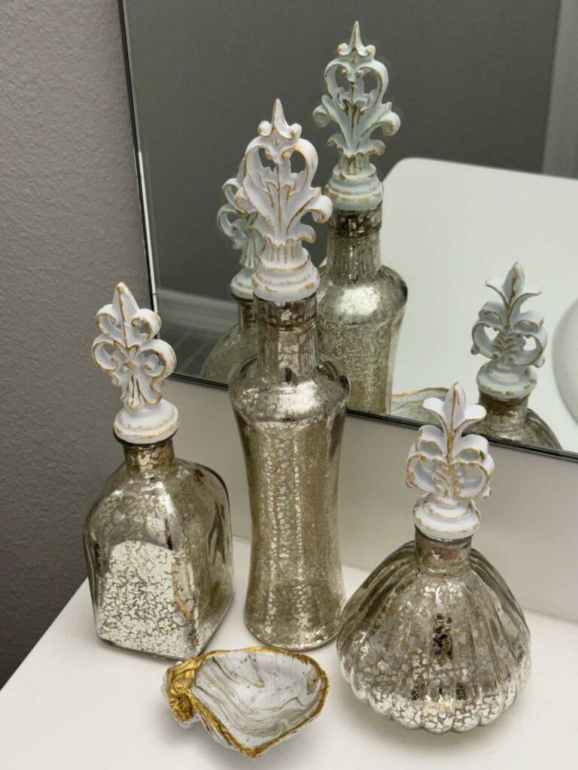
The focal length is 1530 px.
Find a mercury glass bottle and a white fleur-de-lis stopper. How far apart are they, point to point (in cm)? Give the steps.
Mercury glass bottle: pixel (290, 408), depth: about 85.2 cm
White fleur-de-lis stopper: pixel (283, 209), depth: about 79.4 cm
Gap in the image plane: about 10.5 cm
Depth gap = 85.2 - 79.4 = 5.8 cm
Straight-line distance = sqrt(gap in the image plane^2 + depth gap^2) = sqrt(10.5^2 + 5.8^2) = 12.0 cm
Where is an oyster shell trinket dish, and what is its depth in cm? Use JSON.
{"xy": [247, 695], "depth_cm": 89.4}
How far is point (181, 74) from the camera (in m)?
0.933
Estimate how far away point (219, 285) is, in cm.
96.5
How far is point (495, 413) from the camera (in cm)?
90.4
